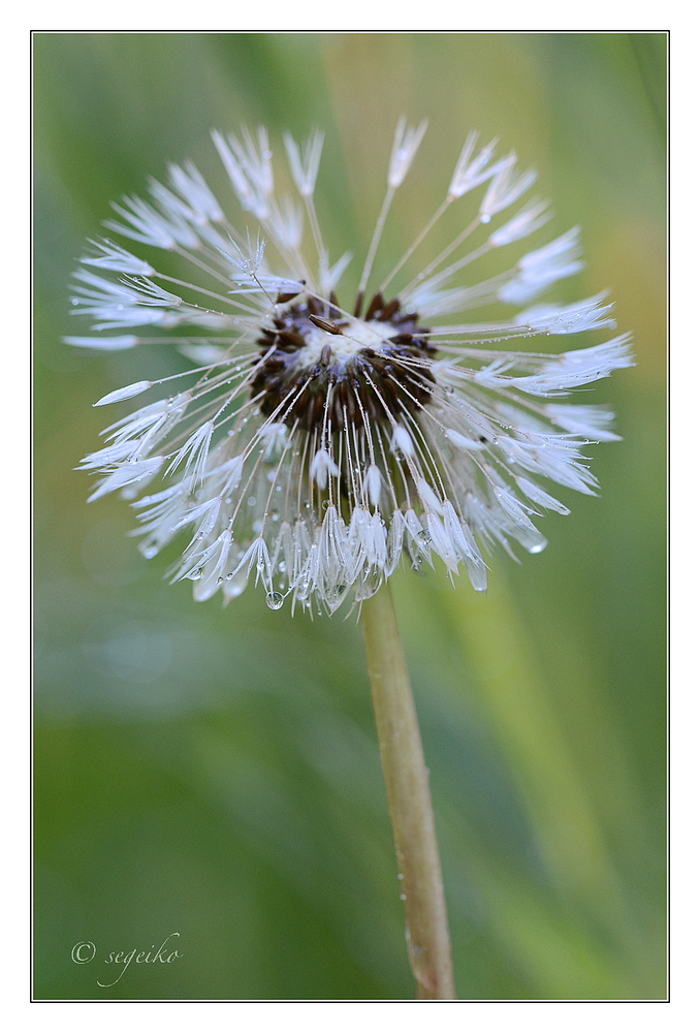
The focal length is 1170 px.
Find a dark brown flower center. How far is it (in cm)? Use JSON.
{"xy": [342, 365], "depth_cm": 8.7}
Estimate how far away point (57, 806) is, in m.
0.128
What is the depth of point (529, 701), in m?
0.125
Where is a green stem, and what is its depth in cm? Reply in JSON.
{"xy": [408, 800], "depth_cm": 8.4}
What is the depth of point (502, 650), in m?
0.127
